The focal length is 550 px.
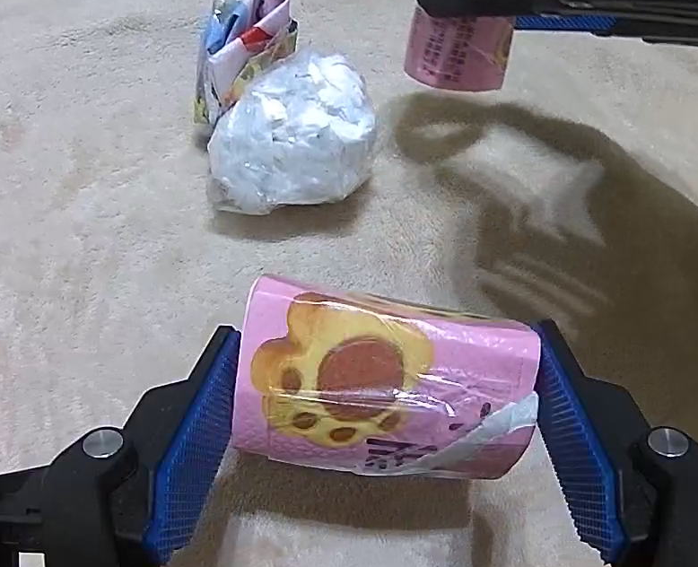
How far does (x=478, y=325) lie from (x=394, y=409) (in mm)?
24

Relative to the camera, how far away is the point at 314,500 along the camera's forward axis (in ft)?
0.512

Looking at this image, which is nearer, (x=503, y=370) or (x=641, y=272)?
(x=503, y=370)

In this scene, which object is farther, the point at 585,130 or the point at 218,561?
the point at 585,130

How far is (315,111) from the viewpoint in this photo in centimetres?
16.4

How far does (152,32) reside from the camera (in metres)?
0.231

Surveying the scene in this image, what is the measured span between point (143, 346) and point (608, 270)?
168 mm

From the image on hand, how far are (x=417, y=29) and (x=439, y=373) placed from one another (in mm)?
121

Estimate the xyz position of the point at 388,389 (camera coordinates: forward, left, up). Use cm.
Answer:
(10.7, -0.8, -2.1)

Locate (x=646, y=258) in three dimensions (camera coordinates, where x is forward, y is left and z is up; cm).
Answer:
(20.3, -12.0, 0.7)

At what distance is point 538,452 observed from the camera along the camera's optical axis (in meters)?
0.167

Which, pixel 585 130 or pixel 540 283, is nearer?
pixel 540 283

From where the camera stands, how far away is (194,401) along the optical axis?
0.094 m

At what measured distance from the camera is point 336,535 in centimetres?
15.2

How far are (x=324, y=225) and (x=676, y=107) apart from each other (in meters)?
0.228

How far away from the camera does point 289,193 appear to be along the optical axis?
0.175 m

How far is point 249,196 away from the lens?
0.582ft
